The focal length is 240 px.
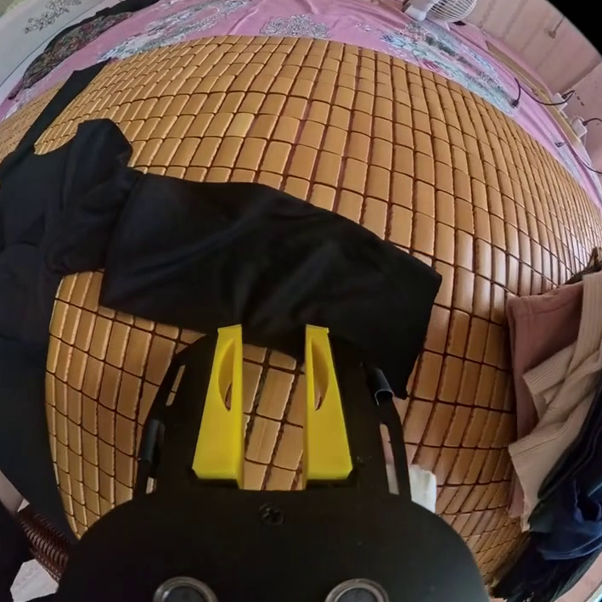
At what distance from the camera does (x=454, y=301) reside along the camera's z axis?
0.586ft

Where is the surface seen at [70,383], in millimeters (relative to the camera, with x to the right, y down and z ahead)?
(-220, 73, 149)

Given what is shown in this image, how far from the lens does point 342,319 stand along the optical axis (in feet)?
0.539

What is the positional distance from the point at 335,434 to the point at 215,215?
0.167 meters

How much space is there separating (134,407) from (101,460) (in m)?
0.083

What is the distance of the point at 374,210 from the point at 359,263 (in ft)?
0.167

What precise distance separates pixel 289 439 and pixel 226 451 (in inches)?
4.55

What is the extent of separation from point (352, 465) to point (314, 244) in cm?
14.2

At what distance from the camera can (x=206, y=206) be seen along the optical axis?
17.2 cm

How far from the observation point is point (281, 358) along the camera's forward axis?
16.4 cm

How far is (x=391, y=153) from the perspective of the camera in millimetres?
195

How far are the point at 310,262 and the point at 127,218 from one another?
0.154 m

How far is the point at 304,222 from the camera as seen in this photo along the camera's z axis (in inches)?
6.84

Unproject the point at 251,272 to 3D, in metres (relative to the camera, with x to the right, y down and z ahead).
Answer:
(-0.034, -0.021, 0.165)

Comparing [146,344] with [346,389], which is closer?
[346,389]

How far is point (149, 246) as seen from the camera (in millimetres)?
159

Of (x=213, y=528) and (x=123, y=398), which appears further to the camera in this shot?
(x=123, y=398)

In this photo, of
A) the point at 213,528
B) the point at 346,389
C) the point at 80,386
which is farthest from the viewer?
the point at 80,386

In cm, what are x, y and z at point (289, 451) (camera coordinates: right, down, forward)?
(-0.6, 11.0, 15.4)

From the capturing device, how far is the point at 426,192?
0.191 m

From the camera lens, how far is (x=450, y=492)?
15.3 cm

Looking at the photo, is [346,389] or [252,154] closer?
[346,389]

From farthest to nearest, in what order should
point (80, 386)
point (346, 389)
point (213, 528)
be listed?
point (80, 386) → point (346, 389) → point (213, 528)
